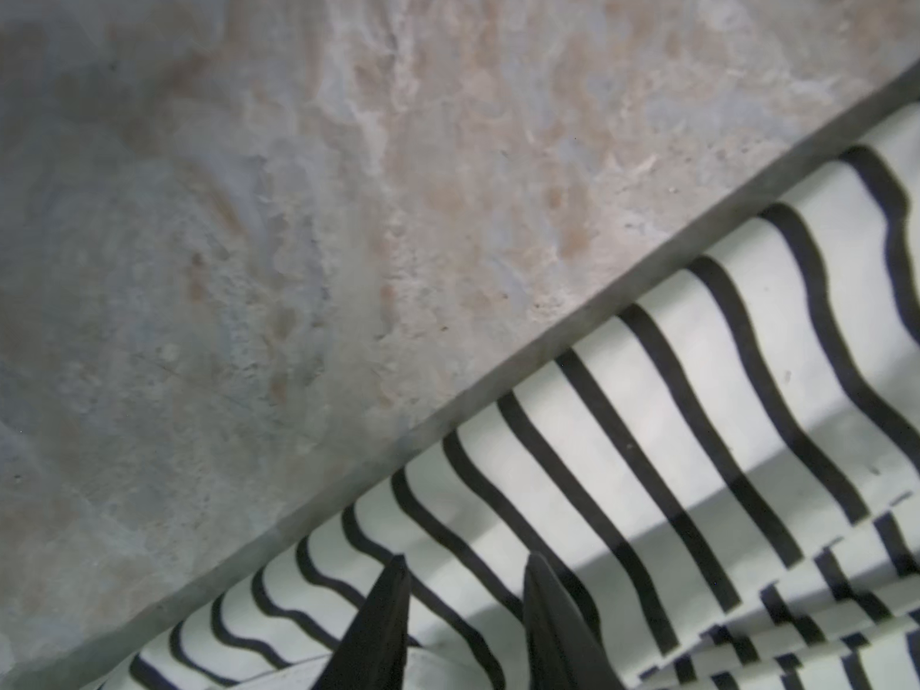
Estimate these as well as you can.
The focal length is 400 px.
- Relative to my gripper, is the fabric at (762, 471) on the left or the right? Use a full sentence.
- The side of the gripper that the fabric at (762, 471) is on is the right.
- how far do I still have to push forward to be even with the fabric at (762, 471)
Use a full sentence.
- Depth-wise, along the approach, the fabric at (762, 471) lies in front of the fingers by 2 centimetres.
